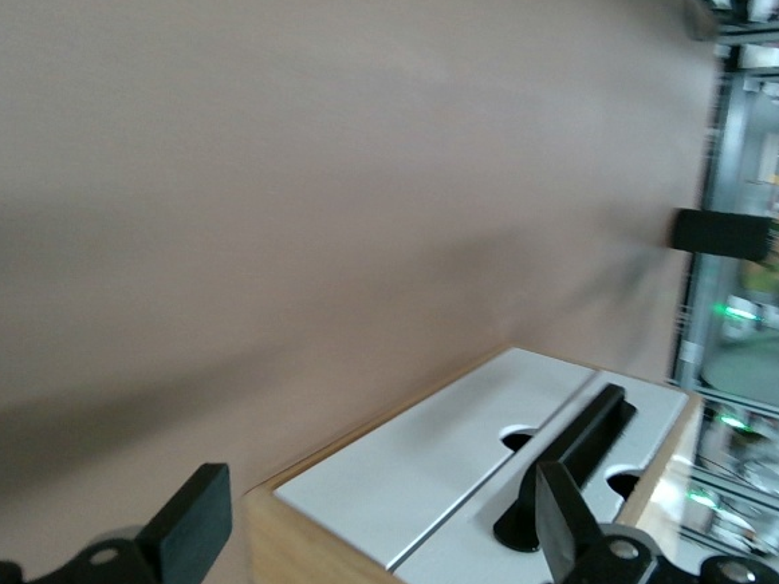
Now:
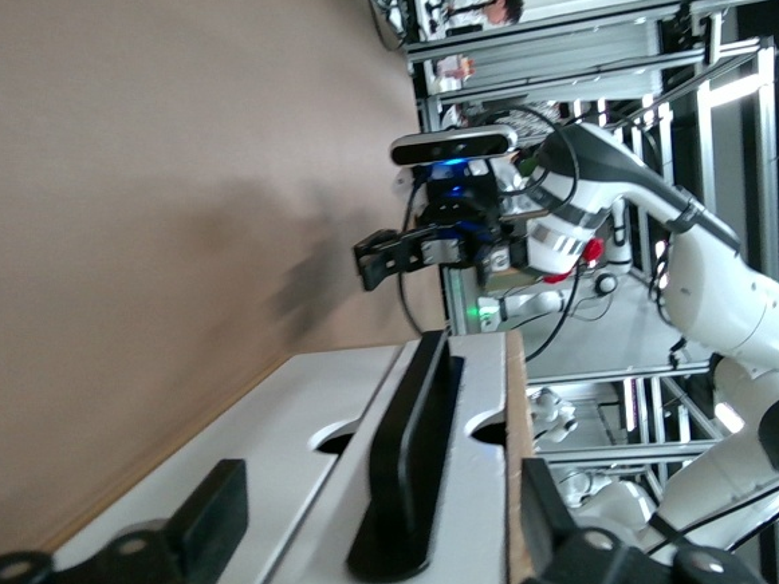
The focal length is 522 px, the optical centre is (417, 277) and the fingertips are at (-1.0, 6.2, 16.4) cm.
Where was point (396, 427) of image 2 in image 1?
[558, 450]
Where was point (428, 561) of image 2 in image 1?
[538, 548]
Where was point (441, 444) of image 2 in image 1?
[582, 476]
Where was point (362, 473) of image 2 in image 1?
[522, 474]
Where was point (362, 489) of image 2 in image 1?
[518, 485]
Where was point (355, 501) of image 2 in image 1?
[512, 490]
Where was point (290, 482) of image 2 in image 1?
[480, 456]
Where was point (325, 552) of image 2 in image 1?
[485, 512]
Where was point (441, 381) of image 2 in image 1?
[608, 423]
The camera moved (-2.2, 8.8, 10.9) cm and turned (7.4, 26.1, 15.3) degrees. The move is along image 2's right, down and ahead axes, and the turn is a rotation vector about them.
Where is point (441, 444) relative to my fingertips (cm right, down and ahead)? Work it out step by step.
In image 1: (582, 476)
Lens distortion: small
Without the rotation = (582, 476) rotated by (-7.4, -26.1, -15.3) degrees = (399, 523)
Parallax in y = 523 − 444 = 79 px
Pixels from centre = 523 − 277 = 246 px
Depth = (focal length × move down − pixels from centre × move ahead) / parallax = (522 × 8.8 − 246 × 10.9) / 79 = (4593.6 − 2681.4) / 79 = 1912.2 / 79 = 24.2 cm
Right of the camera = (x − centre x) × depth / focal length = (441 − 417) × 24.2 / 522 = 1.1 cm
Down from the camera = (y − centre y) × depth / focal length = (444 − 277) × 24.2 / 522 = 7.7 cm
Offset = (right, down, depth) − fingertips = (1.1, 7.7, 24.2) − (-1.0, 6.2, 16.4) = (2.1, 1.5, 7.8) cm
Between the fingers? no
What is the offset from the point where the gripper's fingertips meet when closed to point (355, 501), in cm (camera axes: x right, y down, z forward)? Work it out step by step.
In image 1: (512, 490)
Lens distortion: small
Without the rotation = (512, 490) rotated by (-7.4, -26.1, -15.3) degrees = (338, 570)
Parallax in y = 570 − 501 = 69 px
Pixels from centre = 570 − 277 = 293 px
Depth = (focal length × move down − pixels from centre × move ahead) / parallax = (522 × 8.8 − 293 × 10.9) / 69 = (4593.6 − 3193.7) / 69 = 1399.9 / 69 = 20.3 cm
Right of the camera = (x − centre x) × depth / focal length = (355 − 417) × 20.3 / 522 = -2.4 cm
Down from the camera = (y − centre y) × depth / focal length = (501 − 277) × 20.3 / 522 = 8.7 cm
Offset = (right, down, depth) − fingertips = (-2.4, 8.7, 20.3) − (-1.0, 6.2, 16.4) = (-1.4, 2.5, 3.9) cm
Between the fingers? no
